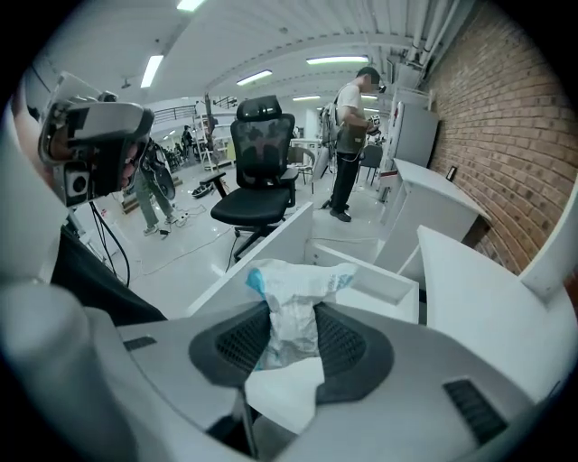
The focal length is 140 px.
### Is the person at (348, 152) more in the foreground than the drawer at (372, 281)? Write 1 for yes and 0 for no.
0

